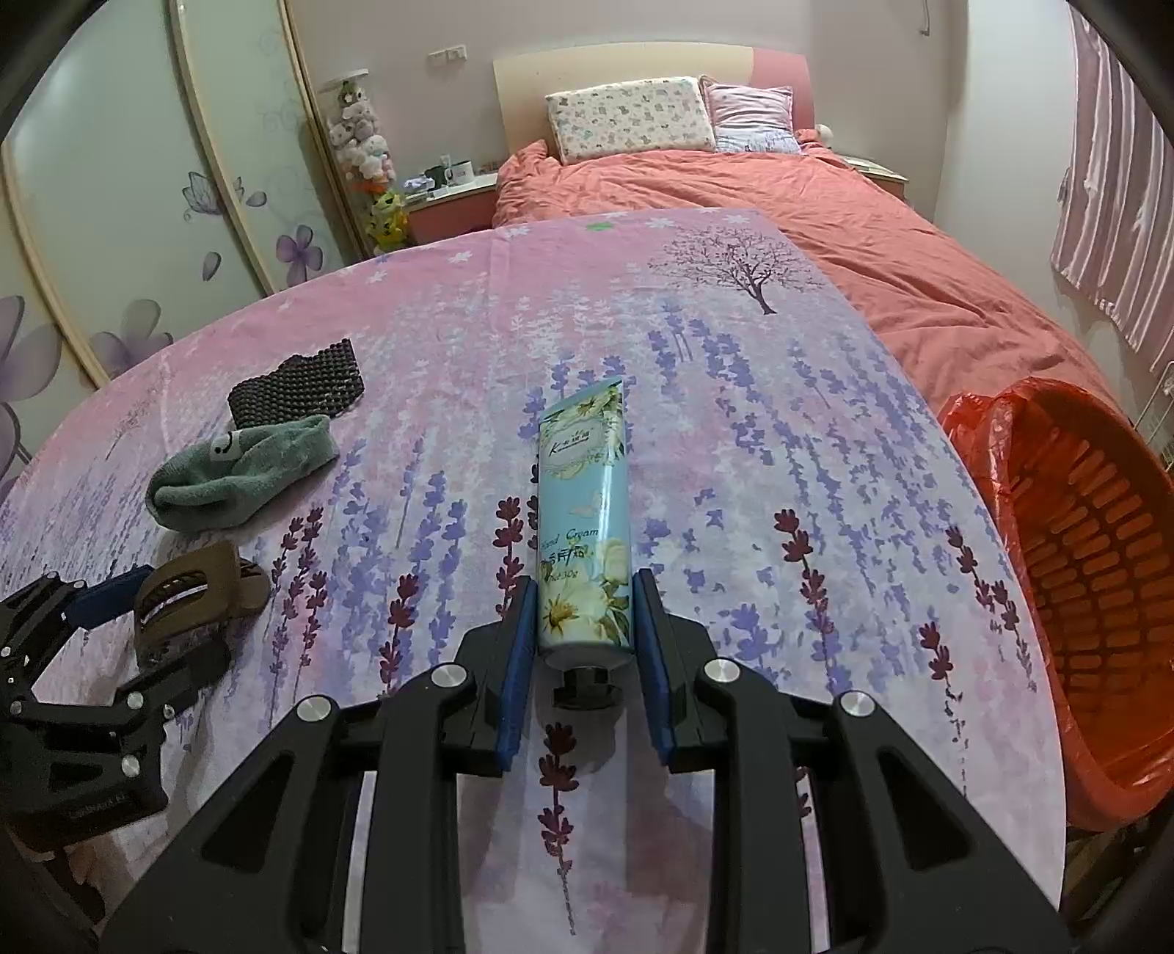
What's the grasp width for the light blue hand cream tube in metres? 0.024
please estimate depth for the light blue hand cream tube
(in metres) 0.110
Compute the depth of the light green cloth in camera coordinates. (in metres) 0.151
